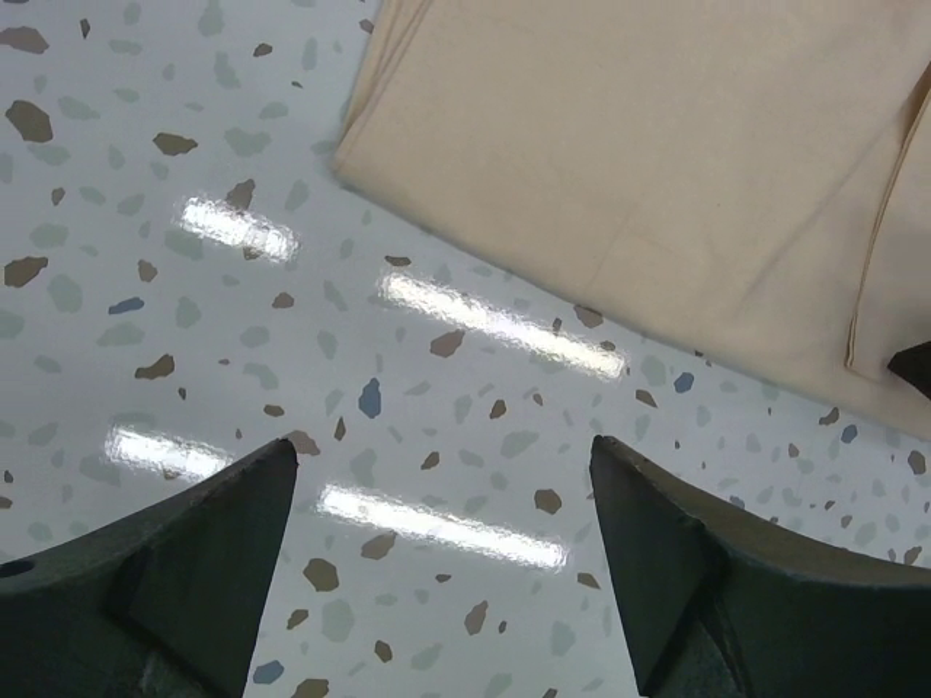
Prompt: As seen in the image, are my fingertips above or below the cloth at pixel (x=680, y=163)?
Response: below

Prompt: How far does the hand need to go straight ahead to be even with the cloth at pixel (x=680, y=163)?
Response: 8.8 inches

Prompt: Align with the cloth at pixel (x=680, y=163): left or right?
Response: right

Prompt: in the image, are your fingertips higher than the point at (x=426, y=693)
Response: yes

